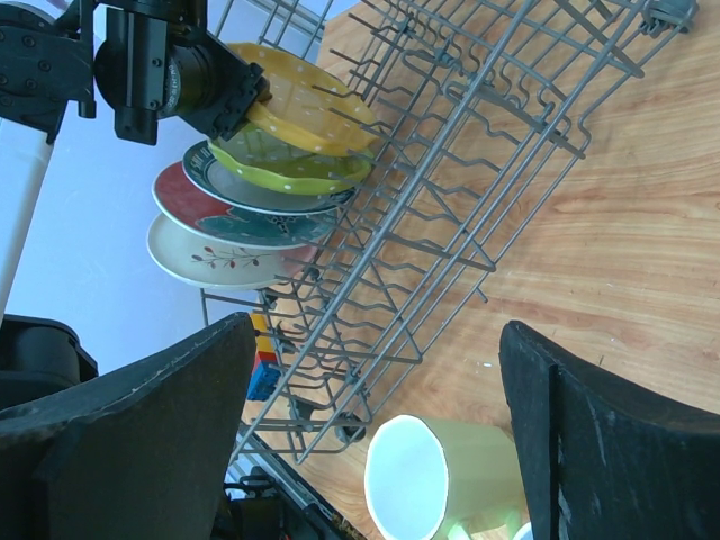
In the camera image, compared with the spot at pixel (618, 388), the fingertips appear higher.
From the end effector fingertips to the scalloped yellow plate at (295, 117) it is 36.1 centimeters.
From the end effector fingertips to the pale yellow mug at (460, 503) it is 20.0 centimeters.
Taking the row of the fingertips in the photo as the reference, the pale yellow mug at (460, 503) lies below it.
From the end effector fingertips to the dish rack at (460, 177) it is 38.5 centimeters.
